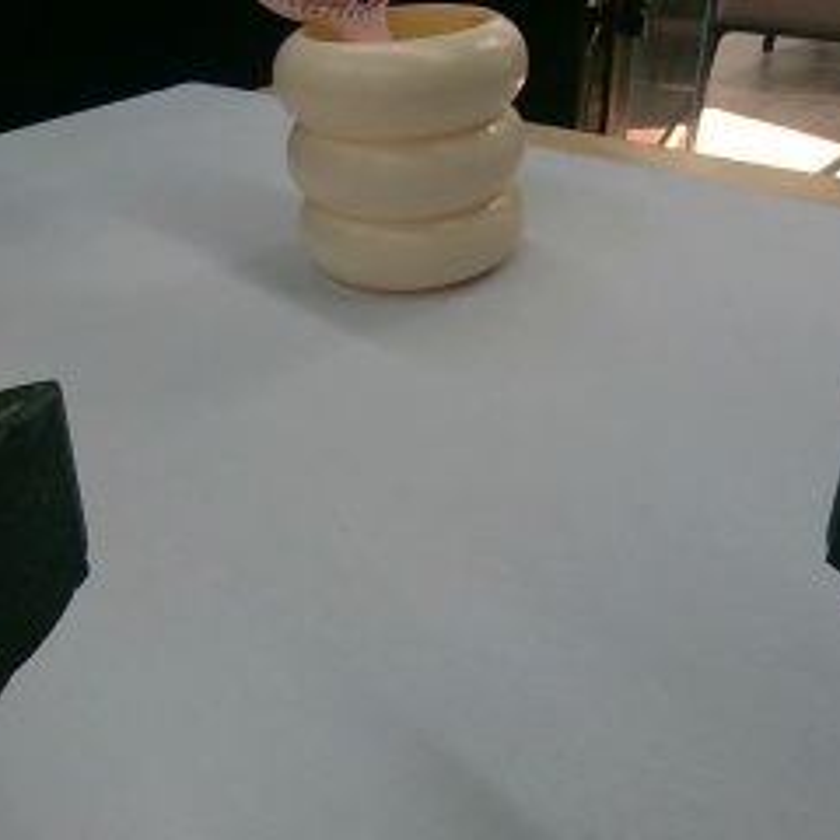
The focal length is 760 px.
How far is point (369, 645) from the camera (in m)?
0.18
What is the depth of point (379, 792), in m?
0.15
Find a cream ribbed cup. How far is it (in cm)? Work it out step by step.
Location: (411, 145)
Endpoints: (288, 148), (523, 148)
Size in pixels = 523 - 288 = 235 px
Real size ≈ 9.6 cm
Distance = focal length × real size / size in pixels = 760 × 9.6 / 235 = 31.0 cm
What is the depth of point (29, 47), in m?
0.87
